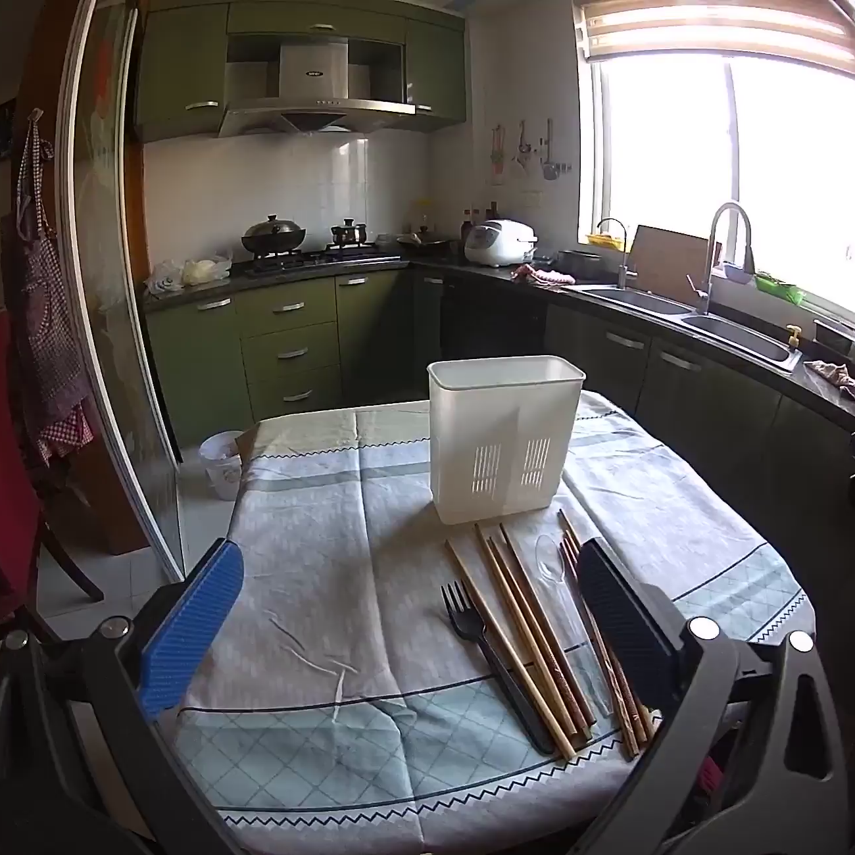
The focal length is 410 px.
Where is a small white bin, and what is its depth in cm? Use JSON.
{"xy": [502, 417], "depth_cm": 35.5}
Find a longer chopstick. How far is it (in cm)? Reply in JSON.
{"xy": [567, 752], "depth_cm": 19.6}
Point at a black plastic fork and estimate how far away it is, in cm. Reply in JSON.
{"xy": [465, 619], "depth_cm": 31.1}
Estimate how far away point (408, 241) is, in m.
1.954
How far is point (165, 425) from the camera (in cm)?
163.9
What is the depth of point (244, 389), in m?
1.780
